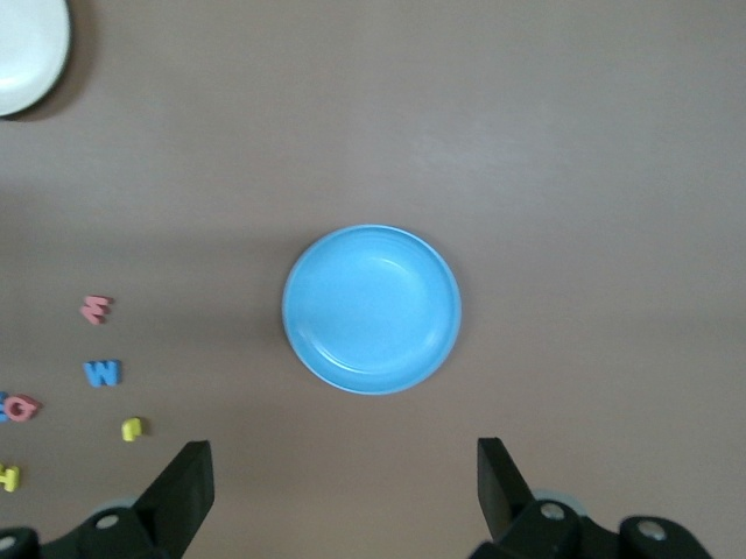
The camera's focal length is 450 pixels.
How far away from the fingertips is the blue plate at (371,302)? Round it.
36 cm
